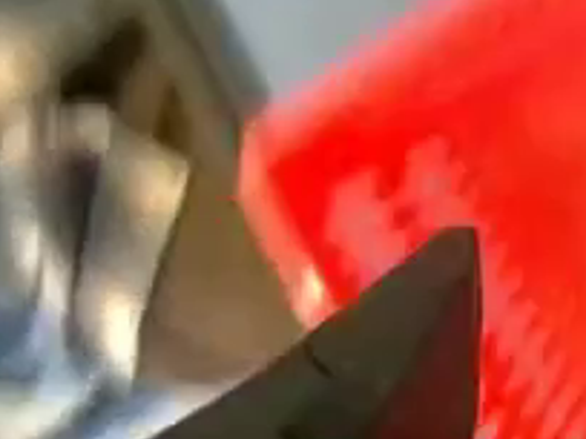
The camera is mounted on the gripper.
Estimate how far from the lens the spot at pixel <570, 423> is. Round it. About 20 cm
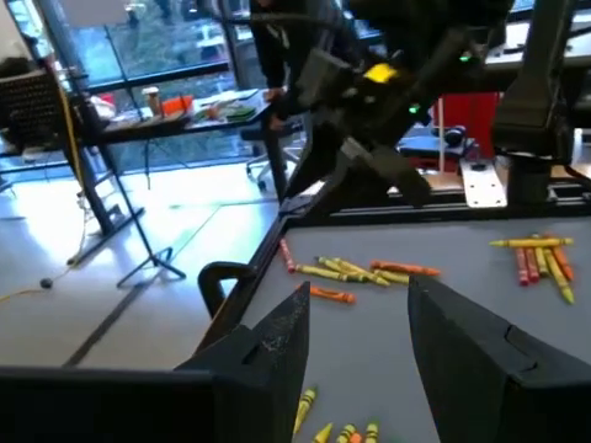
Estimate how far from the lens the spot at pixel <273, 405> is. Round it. About 6 cm
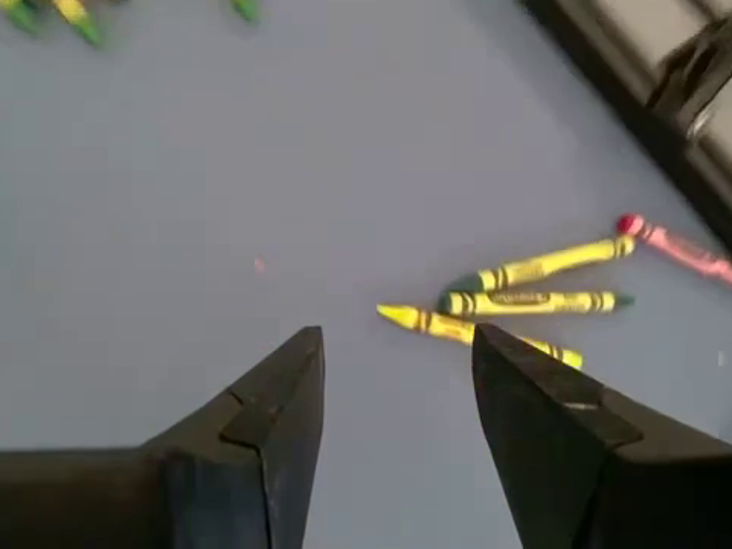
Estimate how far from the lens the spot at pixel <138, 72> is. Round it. About 20 cm
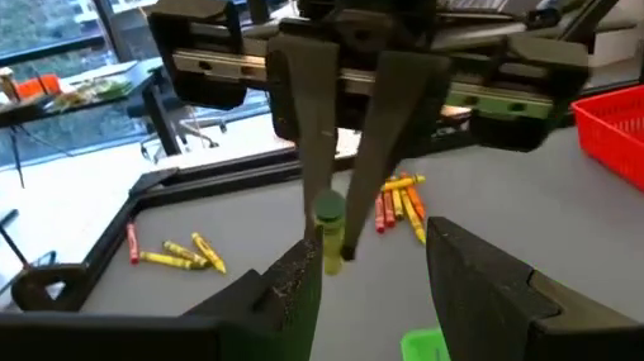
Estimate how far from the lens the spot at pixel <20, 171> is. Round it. About 320 cm
